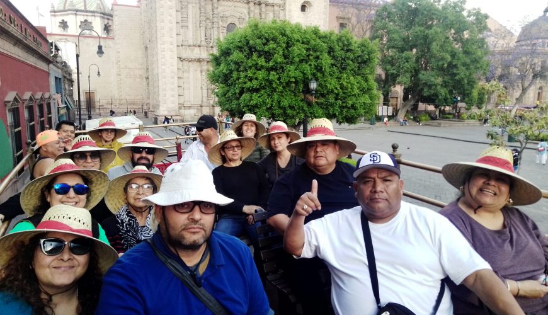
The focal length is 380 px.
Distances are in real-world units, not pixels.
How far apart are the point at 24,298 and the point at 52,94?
2194cm

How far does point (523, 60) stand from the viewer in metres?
39.2

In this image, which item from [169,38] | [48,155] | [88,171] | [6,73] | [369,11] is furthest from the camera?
[369,11]

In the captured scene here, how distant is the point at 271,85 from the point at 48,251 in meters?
22.2

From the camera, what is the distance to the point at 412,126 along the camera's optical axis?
4025 centimetres

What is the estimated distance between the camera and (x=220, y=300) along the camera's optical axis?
6.75 feet

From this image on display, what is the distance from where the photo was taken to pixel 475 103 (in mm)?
43125

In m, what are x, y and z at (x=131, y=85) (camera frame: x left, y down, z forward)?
(19.14, -9.72, 51.00)

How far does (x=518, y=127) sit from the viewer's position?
10312 millimetres

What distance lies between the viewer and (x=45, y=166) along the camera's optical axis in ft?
14.1

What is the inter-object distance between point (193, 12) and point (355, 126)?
2088cm

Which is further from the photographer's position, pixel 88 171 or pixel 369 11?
pixel 369 11

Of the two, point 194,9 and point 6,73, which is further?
point 194,9

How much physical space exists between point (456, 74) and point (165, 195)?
4288cm

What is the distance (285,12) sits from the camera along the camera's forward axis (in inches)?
1677

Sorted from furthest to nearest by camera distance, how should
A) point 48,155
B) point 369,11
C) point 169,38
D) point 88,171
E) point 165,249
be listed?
point 369,11, point 169,38, point 48,155, point 88,171, point 165,249

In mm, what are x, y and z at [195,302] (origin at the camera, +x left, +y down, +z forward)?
(412, 760, 1990)

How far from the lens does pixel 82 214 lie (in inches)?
88.3

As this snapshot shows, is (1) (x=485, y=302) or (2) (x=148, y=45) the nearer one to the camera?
(1) (x=485, y=302)

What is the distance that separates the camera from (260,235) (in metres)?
3.53

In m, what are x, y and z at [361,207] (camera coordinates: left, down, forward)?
(-0.61, 0.35, 2.63)

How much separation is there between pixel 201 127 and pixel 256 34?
19.9 metres

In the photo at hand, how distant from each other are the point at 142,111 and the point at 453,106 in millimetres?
41421
